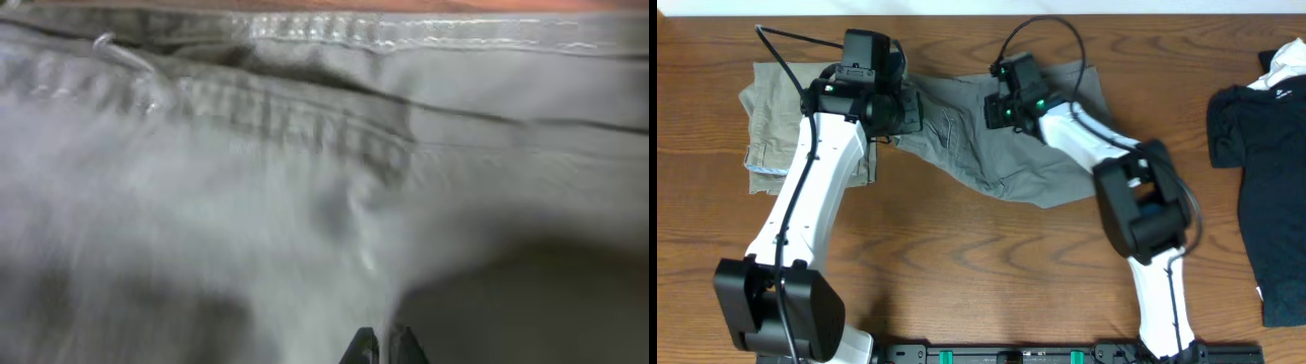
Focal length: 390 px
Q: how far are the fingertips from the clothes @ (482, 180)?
Approximately 6.5 centimeters.
